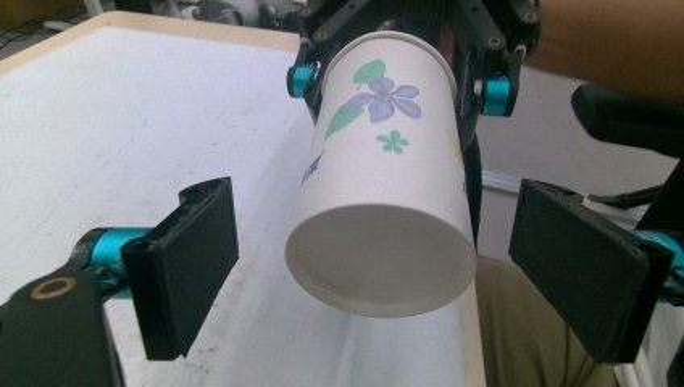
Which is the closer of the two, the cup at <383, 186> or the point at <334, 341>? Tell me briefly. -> The cup at <383, 186> is the nearer one.
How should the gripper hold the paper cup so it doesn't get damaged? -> Grip it gently around the sides so the thin paper wall doesn't crush.
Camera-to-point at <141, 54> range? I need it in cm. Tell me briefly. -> The point at <141, 54> sits about 46 centimeters away.
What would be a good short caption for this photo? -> Robot grippers around a paper cup
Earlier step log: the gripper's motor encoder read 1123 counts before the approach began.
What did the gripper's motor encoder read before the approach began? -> The encoder read 1123 counts before the approach began.
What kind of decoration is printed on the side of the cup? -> Flowers and green leaves
